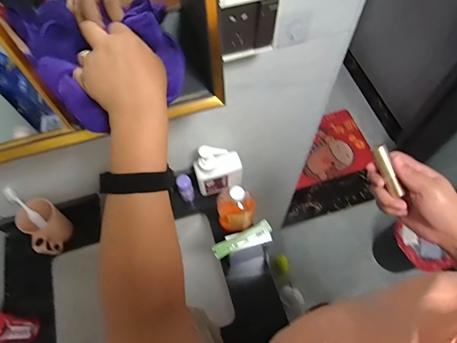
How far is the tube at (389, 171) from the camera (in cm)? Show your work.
Edges: (377, 146), (398, 198)
Actual span ≈ 7.6 cm
Span in pixels = sqrt((398 - 377)^2 + (198 - 146)^2) = 56 px
Focal length ≈ 320 px
Depth = focal length * actual span / span in pixels = 320 * 7.6 / 56 = 43.4 cm
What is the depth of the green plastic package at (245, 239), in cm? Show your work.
Edges: (214, 255), (271, 227)
Actual span ≈ 12.1 cm
Span in pixels = sqrt((271 - 214)^2 + (255 - 227)^2) = 64 px
Depth = focal length * actual span / span in pixels = 320 * 12.1 / 64 = 60.5 cm
